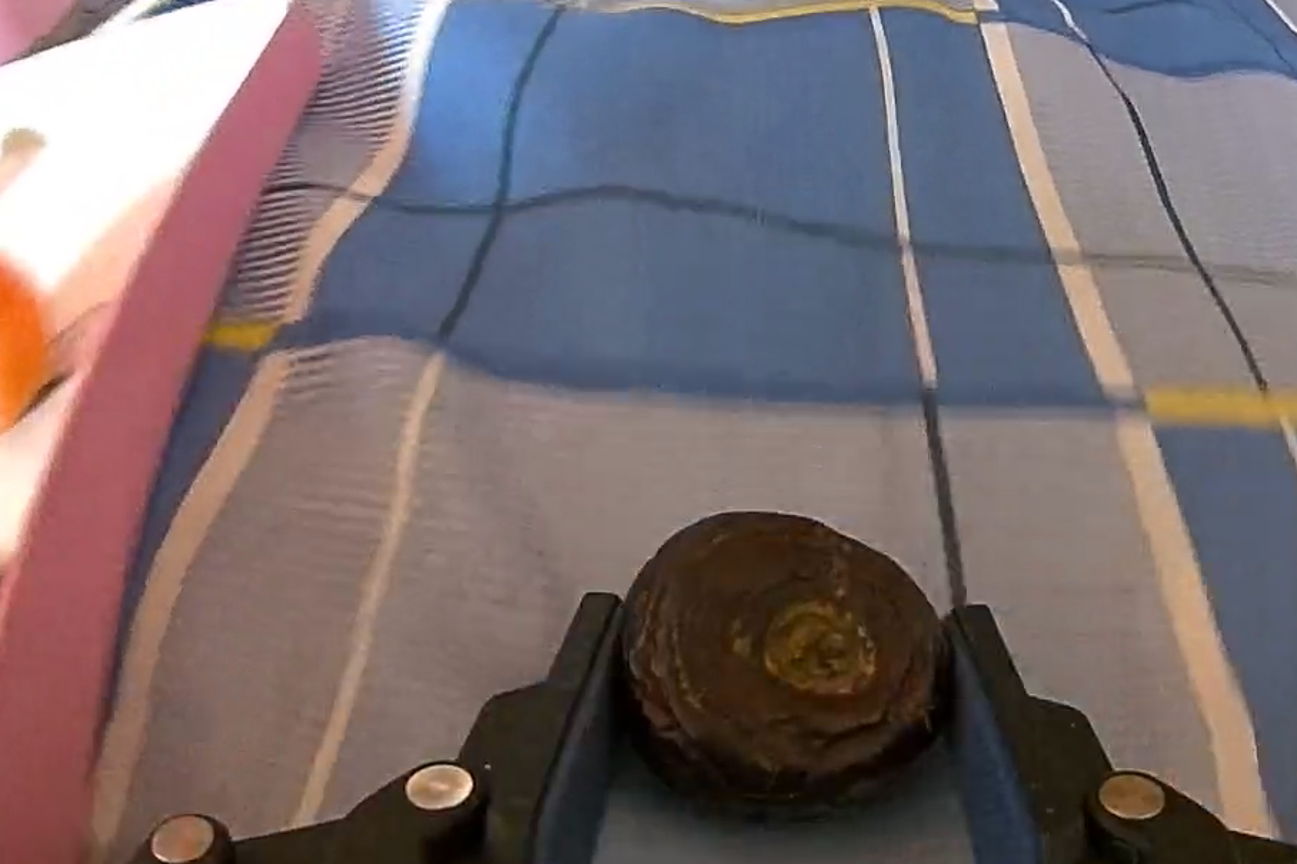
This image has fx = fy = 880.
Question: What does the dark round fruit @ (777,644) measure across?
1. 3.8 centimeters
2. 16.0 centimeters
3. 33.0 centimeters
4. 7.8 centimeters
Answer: 1

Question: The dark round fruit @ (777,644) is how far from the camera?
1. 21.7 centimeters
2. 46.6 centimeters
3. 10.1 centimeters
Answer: 3

